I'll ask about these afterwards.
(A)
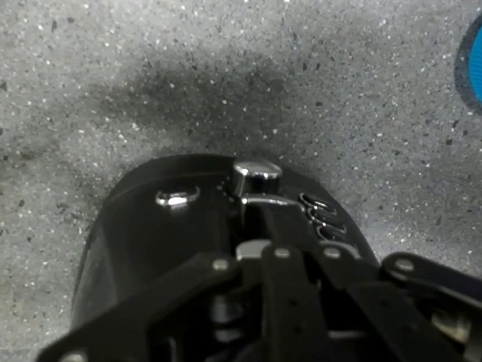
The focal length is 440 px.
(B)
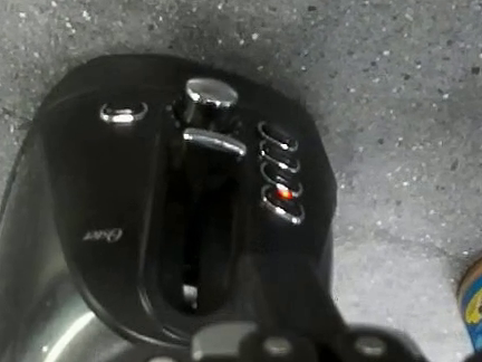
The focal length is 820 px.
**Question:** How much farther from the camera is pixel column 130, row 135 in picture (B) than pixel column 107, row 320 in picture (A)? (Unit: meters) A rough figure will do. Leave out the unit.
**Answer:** 0.24

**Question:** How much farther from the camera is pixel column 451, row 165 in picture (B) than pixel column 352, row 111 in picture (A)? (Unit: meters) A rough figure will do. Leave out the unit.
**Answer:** 0.19

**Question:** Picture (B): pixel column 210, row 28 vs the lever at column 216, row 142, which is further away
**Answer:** pixel column 210, row 28

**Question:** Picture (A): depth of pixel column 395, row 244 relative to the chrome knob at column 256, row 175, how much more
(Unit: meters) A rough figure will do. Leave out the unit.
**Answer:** 0.12

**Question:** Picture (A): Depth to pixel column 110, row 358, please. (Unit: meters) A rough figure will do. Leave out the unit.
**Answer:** 0.08

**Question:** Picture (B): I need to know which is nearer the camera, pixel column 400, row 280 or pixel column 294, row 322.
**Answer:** pixel column 294, row 322

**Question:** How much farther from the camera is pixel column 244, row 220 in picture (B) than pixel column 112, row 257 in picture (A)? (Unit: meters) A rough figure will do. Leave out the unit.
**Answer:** 0.13

